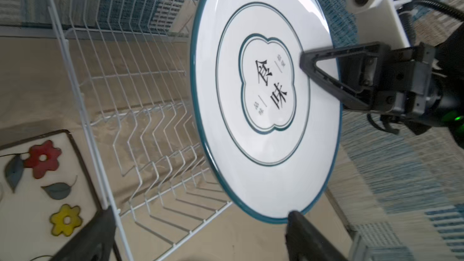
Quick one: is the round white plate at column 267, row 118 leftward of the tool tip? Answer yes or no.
No
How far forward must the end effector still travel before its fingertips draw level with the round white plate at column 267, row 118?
0.091 metres
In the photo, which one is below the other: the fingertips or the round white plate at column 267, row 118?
The fingertips
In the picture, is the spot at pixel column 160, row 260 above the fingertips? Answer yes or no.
No
